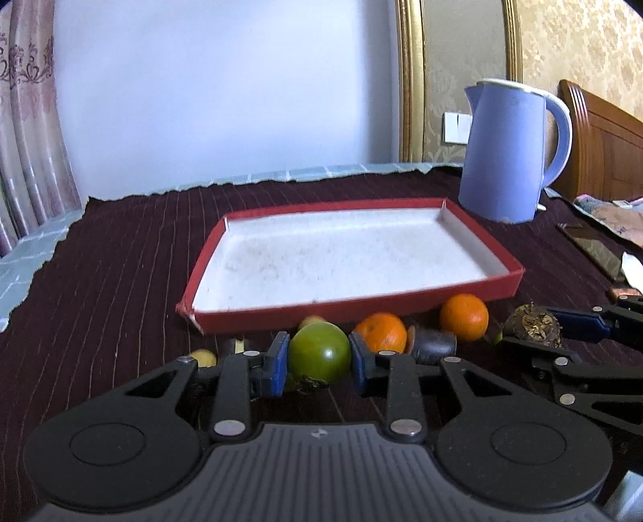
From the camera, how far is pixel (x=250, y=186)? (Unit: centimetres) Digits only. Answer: 58.4
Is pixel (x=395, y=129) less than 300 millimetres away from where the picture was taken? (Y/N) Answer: N
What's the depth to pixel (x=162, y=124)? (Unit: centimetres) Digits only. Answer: 81.1
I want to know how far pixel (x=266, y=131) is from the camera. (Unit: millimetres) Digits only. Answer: 855
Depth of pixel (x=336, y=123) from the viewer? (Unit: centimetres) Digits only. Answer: 84.9
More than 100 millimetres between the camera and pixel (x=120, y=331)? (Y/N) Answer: Y
